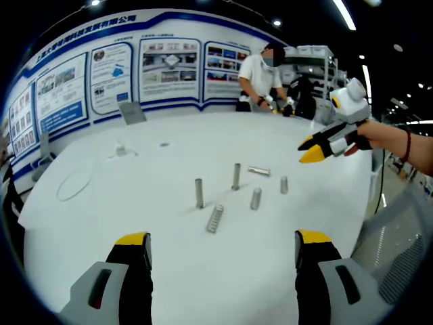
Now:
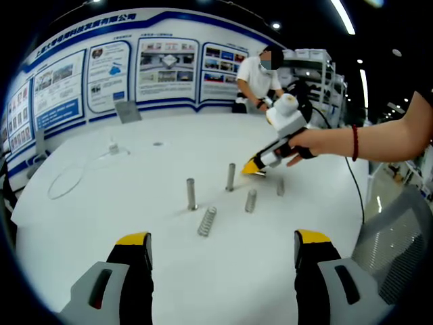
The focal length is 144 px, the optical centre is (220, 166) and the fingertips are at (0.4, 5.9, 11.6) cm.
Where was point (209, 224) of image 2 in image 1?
[217, 221]
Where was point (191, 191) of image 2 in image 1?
[199, 191]
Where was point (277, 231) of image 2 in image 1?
[280, 229]
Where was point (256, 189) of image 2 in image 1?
[261, 187]
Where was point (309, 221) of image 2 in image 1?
[312, 219]
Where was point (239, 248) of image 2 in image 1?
[245, 244]
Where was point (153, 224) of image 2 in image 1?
[160, 224]
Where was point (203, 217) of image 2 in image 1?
[211, 214]
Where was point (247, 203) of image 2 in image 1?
[253, 201]
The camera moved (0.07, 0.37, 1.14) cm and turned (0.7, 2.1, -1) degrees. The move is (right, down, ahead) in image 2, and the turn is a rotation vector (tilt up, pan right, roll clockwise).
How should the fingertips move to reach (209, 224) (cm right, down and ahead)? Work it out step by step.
Same point in image 1: (217, 221)
Lens distortion: small
Without the rotation = (217, 221) rotated by (-0.7, -2.1, 1) degrees = (211, 223)
Disparity in x = 211 - 209 = 2 px, too small to triangulate
Estimated depth ≈ 20.3 cm
Right of the camera ≈ -1.6 cm
Down from the camera ≈ 8.8 cm
Offset = (right, down, depth) - fingertips = (-1.6, 8.8, 20.3) - (0.4, 5.9, 11.6) = (-2.0, 2.9, 8.7) cm
Is that point where the fingertips would close? no
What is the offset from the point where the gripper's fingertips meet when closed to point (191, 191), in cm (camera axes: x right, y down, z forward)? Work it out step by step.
Same point in image 1: (199, 191)
Lens distortion: small
Without the rotation = (199, 191) rotated by (-0.7, -2.1, 1) degrees = (193, 193)
Disparity in x = 193 - 191 = 2 px, too small to triangulate
Estimated depth ≈ 21.2 cm
Right of the camera ≈ -4.3 cm
Down from the camera ≈ 3.9 cm
Offset = (right, down, depth) - fingertips = (-4.3, 3.9, 21.2) - (0.4, 5.9, 11.6) = (-4.7, -2.0, 9.6) cm
Is that point where the fingertips would close? no
